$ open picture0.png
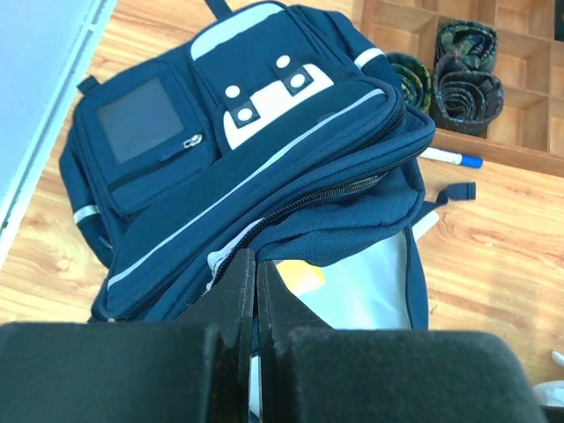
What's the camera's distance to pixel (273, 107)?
412 mm
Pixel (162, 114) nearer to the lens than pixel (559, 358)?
Yes
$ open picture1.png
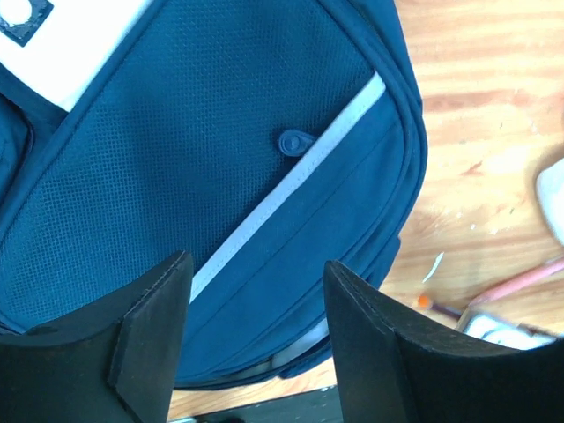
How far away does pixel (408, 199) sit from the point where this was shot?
230 mm
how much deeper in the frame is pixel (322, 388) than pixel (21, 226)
203 mm
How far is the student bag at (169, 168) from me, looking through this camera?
190 mm
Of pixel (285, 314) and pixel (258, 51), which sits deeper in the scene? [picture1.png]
Pixel (285, 314)
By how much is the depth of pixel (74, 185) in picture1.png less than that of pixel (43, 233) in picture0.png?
251 mm
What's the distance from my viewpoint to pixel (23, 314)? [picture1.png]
199 mm
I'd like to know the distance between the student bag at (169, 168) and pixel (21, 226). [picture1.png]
80 mm
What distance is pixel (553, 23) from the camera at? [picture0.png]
555 mm
